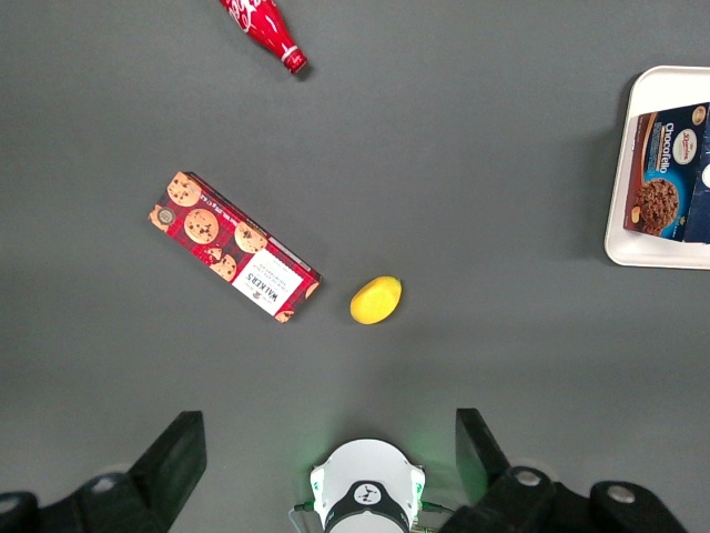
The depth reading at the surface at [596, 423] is 677 millimetres.
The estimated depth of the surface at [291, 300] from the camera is 583 millimetres.
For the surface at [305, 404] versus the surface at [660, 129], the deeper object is the surface at [305, 404].
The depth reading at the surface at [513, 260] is 606 millimetres.
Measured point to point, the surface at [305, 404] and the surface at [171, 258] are 304 millimetres apart.
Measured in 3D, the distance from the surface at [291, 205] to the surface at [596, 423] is 581 millimetres.
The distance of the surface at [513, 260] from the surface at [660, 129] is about 229 millimetres.
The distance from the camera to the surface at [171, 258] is 615 millimetres.
